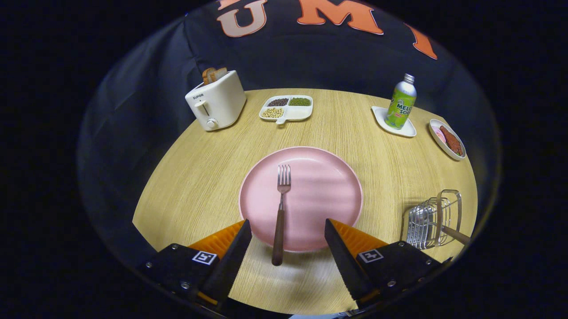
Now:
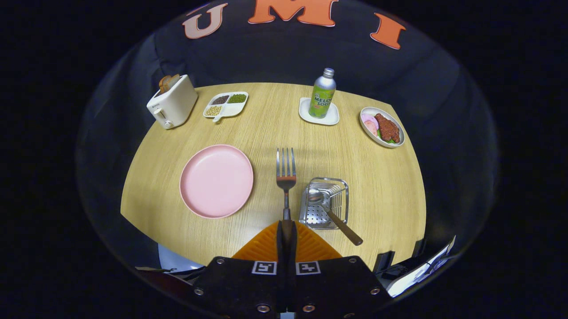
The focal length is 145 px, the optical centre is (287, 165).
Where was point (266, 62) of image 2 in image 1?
[322, 68]
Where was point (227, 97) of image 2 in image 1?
[286, 100]
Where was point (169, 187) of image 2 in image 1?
[206, 206]
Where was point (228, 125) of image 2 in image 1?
[296, 130]
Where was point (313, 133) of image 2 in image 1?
[397, 144]
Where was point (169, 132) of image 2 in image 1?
[210, 135]
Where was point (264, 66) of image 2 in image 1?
[319, 73]
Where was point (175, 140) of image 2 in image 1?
[220, 144]
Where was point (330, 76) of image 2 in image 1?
[411, 82]
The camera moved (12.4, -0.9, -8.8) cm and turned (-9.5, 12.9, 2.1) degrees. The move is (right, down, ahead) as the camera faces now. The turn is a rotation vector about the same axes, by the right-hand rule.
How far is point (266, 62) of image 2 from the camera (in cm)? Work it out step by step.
Same point in image 1: (322, 68)
Lens distortion: too large to triangulate
Depth ≈ 48.5 cm
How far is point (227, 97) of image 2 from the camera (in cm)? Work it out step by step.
Same point in image 1: (286, 100)
Lens distortion: too large to triangulate
Depth ≈ 44.5 cm
